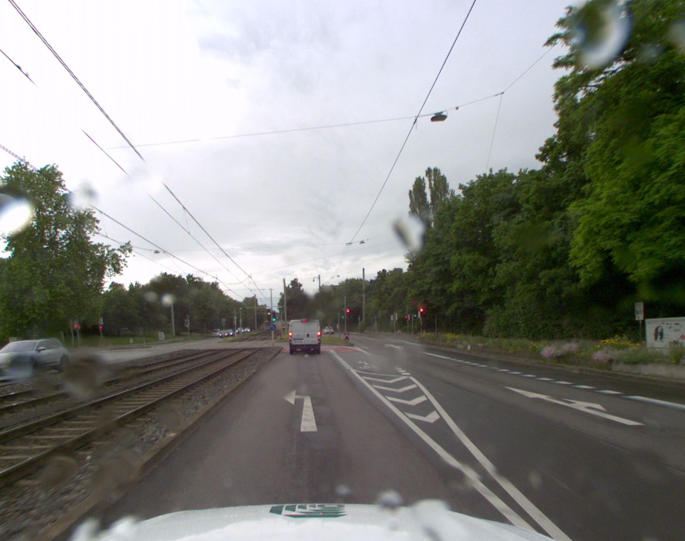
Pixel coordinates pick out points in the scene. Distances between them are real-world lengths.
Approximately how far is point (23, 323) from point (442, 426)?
3817cm

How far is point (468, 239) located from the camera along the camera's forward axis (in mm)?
36115

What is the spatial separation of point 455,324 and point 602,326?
63.7ft

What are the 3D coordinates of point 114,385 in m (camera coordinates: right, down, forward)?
(-7.94, 3.92, 14.93)

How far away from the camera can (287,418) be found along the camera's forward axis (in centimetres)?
769

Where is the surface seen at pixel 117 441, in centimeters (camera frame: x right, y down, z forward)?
(-343, 255, 642)

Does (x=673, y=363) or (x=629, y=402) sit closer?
(x=629, y=402)

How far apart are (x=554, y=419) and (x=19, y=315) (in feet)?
131

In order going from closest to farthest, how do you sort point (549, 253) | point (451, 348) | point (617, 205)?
1. point (617, 205)
2. point (549, 253)
3. point (451, 348)

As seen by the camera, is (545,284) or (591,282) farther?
(545,284)

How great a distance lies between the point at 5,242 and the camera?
3874 cm

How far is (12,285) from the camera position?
3536 centimetres

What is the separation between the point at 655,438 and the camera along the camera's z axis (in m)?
6.35

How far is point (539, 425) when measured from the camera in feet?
23.4

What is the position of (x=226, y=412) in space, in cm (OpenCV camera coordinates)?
(-221, 266, 830)

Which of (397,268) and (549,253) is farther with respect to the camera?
(397,268)

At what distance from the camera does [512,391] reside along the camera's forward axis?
11033mm

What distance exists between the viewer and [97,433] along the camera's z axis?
711 centimetres

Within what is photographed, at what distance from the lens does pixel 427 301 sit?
144ft

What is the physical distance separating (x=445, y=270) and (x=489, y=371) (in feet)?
90.2

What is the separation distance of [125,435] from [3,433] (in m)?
2.02

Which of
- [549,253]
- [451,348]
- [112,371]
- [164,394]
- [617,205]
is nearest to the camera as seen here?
[164,394]

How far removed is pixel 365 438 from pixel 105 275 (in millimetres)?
40011
